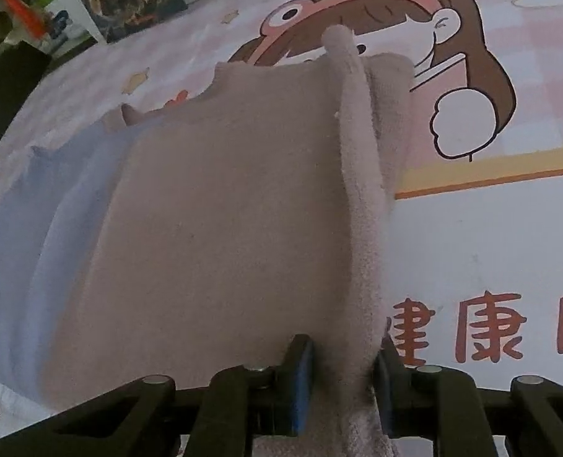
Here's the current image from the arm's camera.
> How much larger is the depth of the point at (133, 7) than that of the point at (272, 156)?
by 26.6 centimetres
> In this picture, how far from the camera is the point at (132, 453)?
Roughly 6.5 centimetres.
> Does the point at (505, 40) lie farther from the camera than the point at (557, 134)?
yes
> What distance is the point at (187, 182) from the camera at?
It's about 22.8 centimetres away.
